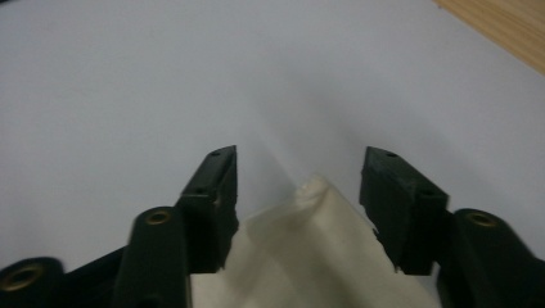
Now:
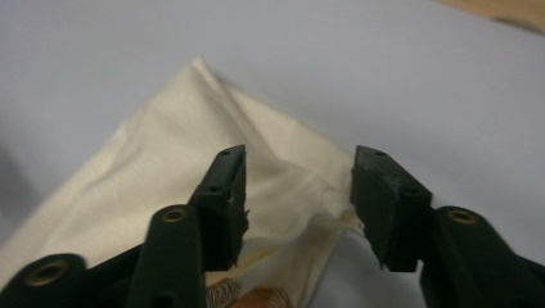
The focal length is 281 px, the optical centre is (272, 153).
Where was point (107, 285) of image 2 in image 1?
on the gripper
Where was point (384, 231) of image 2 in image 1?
on the gripper
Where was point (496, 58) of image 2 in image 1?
out of view
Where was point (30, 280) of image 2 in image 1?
on the gripper
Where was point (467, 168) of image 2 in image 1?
out of view
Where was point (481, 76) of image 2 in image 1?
out of view
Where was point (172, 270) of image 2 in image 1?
on the gripper
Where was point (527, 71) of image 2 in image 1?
out of view
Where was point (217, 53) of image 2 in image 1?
out of view
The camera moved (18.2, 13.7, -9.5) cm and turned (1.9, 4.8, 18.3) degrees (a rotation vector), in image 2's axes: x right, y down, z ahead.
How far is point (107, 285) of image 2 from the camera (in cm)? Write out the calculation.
Match in image 1: it moves with the camera, so can't triangulate
Depth ≈ 5.9 cm
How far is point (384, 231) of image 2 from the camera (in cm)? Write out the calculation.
Match in image 1: it moves with the camera, so can't triangulate
Depth ≈ 7.4 cm
